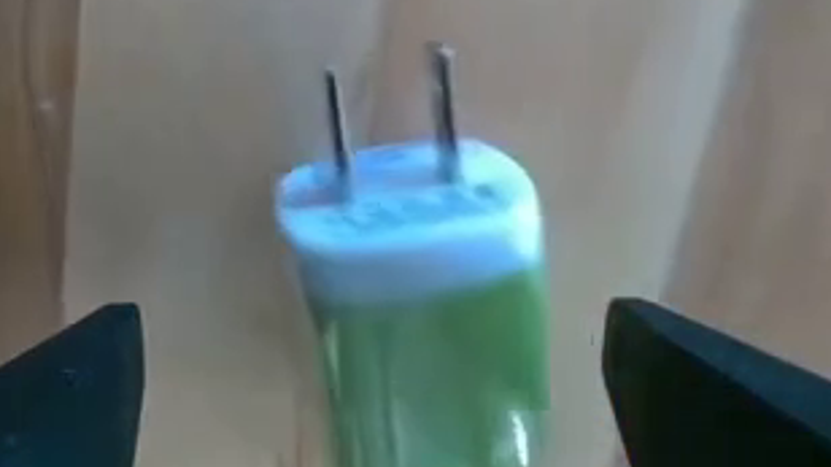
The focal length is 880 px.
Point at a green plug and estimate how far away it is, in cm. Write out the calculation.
Position in the image: (414, 317)
Edges: (307, 300), (543, 245)
Size in the image = sqrt((543 - 307)^2 + (300 - 245)^2) = 242 px
Real size ≈ 2.7 cm
Depth = focal length * real size / size in the image = 880 * 2.7 / 242 = 9.8 cm
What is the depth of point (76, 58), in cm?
11.1
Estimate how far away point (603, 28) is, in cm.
12.0
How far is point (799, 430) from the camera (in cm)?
7.1
